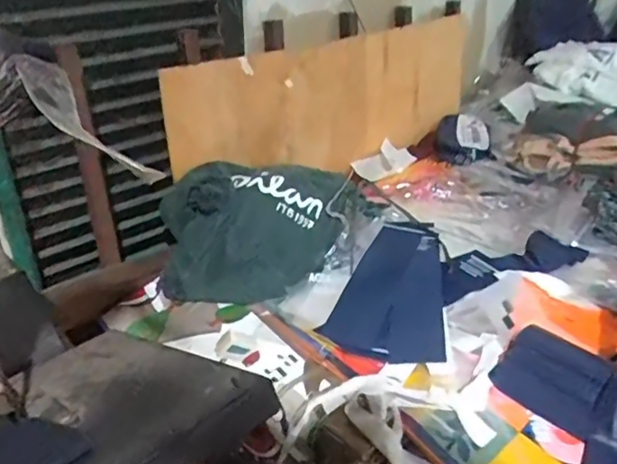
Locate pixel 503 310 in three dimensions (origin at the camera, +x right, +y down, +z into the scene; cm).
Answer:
(35.6, 14.4, 103.2)

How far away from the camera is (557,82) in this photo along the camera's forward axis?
1.781m

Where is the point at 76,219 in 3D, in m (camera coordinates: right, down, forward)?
(-0.498, -0.027, 1.216)

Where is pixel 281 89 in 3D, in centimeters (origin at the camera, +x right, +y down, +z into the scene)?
(-6.7, -35.3, 140.4)

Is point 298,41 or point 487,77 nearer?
point 298,41

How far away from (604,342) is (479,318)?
0.735ft

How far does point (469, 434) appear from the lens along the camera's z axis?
2.879ft

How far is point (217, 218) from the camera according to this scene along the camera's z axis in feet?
3.774

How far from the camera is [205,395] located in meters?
0.518

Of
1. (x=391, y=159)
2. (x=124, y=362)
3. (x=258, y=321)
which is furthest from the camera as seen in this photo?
(x=391, y=159)

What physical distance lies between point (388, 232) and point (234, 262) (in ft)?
1.305

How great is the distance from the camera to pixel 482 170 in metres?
1.620

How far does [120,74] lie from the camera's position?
1279mm

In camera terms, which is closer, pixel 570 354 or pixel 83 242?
pixel 570 354

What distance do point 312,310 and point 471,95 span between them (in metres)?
1.549

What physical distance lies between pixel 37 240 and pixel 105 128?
0.940 feet

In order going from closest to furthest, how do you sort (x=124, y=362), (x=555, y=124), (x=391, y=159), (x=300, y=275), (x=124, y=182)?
(x=124, y=362) < (x=300, y=275) < (x=124, y=182) < (x=555, y=124) < (x=391, y=159)

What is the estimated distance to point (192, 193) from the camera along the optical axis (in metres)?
1.212

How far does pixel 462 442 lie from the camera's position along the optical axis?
86.9 cm

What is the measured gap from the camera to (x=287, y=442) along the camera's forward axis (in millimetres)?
901

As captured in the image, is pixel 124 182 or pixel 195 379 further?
pixel 124 182

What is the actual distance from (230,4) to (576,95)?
1.131 meters

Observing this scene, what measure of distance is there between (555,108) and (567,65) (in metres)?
0.395
